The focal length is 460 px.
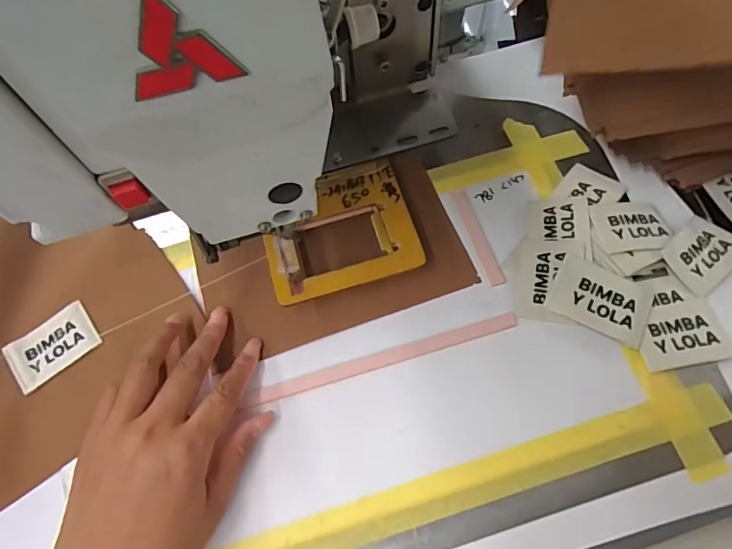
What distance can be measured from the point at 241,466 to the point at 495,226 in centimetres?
23.9

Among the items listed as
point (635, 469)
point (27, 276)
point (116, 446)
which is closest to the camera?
point (116, 446)

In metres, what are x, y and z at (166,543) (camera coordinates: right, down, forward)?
(-0.101, 0.136, 0.232)

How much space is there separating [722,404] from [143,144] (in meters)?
0.349

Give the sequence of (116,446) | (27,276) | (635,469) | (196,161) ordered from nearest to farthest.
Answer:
(196,161) → (116,446) → (635,469) → (27,276)

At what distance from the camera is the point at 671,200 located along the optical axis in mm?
343

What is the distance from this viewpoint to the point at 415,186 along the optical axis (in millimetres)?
361

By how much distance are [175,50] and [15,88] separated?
6.0cm

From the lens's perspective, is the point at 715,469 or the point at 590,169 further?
the point at 590,169

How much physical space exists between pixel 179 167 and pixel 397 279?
17.4cm

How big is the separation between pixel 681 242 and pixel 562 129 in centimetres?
12.7

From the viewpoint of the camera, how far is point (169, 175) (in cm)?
20.4

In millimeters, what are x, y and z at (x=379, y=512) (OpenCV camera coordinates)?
(8, 139, 269)

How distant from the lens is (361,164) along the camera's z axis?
34.3 centimetres

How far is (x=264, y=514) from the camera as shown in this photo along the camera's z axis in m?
0.270

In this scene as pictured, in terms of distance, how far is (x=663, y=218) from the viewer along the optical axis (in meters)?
0.333

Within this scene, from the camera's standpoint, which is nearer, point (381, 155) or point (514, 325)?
point (514, 325)

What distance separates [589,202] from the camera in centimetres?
33.7

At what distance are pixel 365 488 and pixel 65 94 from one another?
0.811 feet

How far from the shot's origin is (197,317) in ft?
1.056

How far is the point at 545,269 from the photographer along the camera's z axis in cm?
32.0

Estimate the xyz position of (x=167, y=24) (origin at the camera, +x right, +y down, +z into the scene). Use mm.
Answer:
(-60, -76, 140)

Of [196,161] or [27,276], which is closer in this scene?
[196,161]
